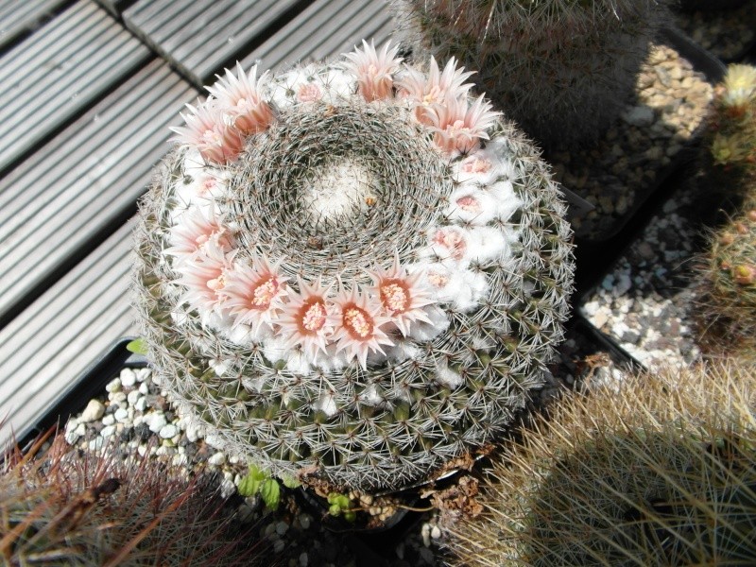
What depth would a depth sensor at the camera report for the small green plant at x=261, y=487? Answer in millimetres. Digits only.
290
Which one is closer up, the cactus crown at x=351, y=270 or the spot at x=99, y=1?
cactus crown at x=351, y=270
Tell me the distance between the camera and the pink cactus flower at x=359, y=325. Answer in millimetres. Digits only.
208
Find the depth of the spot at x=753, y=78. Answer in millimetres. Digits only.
304
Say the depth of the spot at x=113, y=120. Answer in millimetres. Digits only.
360
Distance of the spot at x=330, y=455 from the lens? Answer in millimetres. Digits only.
232
